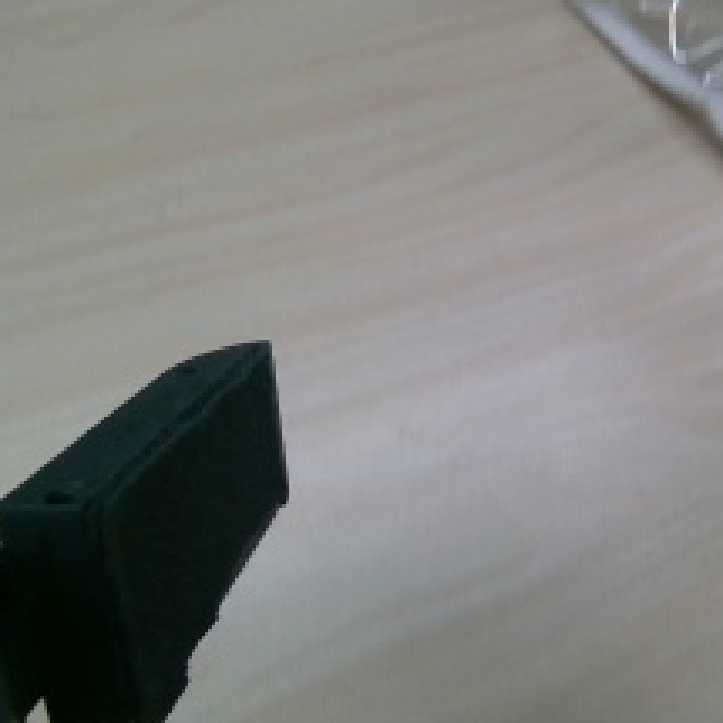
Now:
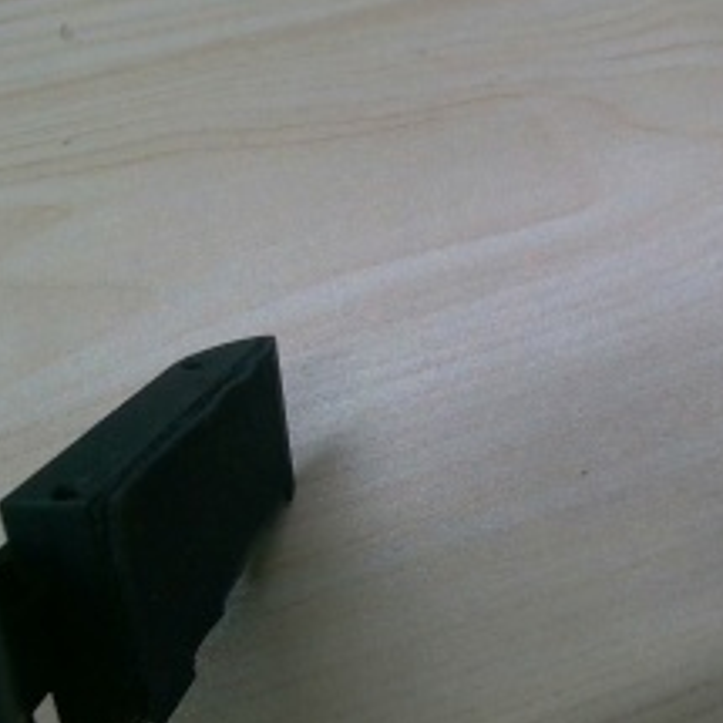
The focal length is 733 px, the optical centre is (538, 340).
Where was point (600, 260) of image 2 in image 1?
[540, 608]
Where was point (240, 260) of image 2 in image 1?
[280, 627]
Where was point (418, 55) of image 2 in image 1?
[399, 436]
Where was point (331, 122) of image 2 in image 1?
[339, 500]
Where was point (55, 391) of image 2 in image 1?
out of view
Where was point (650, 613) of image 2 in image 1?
out of view
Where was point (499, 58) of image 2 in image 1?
[459, 436]
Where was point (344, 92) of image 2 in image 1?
[347, 472]
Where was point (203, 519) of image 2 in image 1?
on the gripper
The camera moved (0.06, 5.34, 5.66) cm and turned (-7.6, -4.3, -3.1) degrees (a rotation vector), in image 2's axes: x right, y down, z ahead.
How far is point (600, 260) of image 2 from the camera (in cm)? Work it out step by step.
In image 1: (540, 608)
Lens distortion: small
Corrected for the turn = (540, 608) rotated by (7.6, 4.3, 3.1) degrees = (583, 504)
Disparity in y = 504 - 260 = 244 px
Pixels from centre = 504 - 340 = 164 px
Depth = (focal length × move down - pixels from centre × move ahead) / disparity = (733 × 5.34 - 164 × 5.66) / 244 = (3914.22 - 928.24) / 244 = 2985.98 / 244 = 12.2 cm
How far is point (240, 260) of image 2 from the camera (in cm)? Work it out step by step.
In image 1: (280, 627)
Lens distortion: small
Corrected for the turn = (280, 627) rotated by (7.6, 4.3, 3.1) degrees = (338, 503)
Disparity in y = 503 - 260 = 243 px
Pixels from centre = 503 - 340 = 163 px
Depth = (focal length × move down - pixels from centre × move ahead) / disparity = (733 × 5.34 - 163 × 5.66) / 243 = (3914.22 - 922.58) / 243 = 2991.64 / 243 = 12.3 cm
